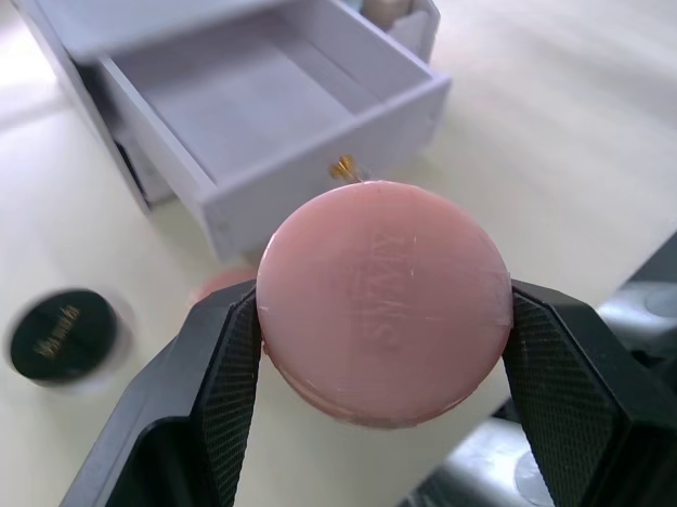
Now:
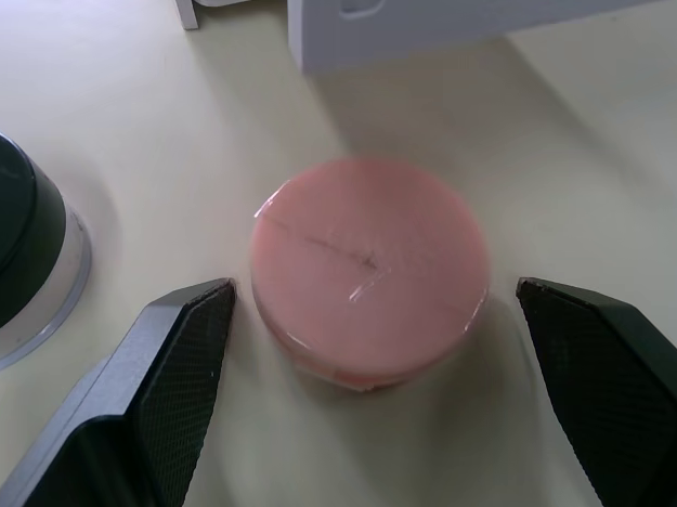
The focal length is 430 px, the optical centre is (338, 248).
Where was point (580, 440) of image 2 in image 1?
on the gripper
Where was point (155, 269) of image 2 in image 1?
[146, 329]
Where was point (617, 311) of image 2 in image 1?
on the gripper
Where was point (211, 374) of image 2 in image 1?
on the gripper
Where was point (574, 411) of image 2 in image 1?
on the gripper
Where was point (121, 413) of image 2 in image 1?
on the gripper
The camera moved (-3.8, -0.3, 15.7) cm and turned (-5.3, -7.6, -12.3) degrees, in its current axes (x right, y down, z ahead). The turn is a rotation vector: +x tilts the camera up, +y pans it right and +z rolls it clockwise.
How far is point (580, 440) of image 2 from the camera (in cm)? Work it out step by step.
In image 1: it moves with the camera, so can't triangulate
Depth ~ 7.6 cm
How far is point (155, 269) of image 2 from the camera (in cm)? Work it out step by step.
In image 1: (146, 329)
Lens distortion: small
Corrected for the turn = (146, 329) rotated by (5.3, 7.6, 12.3) degrees = (204, 251)
Parallax in x = 204 - 155 = 49 px
Pixels from centre = 204 - 338 = -134 px
Depth = (focal length * move right - pixels from centre * move ahead) / parallax = (430 * (-3.8) - (-134) * 15.7) / 49 = (-1634 - (-2103.8)) / 49 = 469.8 / 49 = 9.6 cm
